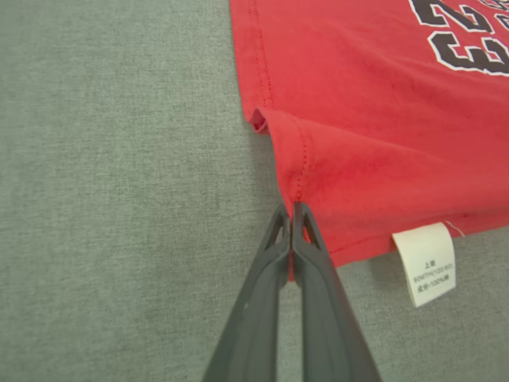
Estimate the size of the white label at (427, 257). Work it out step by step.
Physical span ≈ 3.1 cm
Endpoints: (419, 227), (439, 296)
Span in the image = √((439 − 419)² + (296 − 227)²) = 72 px
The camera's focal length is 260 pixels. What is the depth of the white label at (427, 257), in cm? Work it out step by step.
Depth = focal length × physical span / span in the image = 260 × 3.1 / 72 = 11.2 cm
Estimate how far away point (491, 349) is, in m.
0.13
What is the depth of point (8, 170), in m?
0.11
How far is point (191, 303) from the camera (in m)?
0.11
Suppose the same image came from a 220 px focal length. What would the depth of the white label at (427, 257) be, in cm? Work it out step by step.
Depth = focal length × physical span / span in the image = 220 × 3.1 / 72 = 9.5 cm
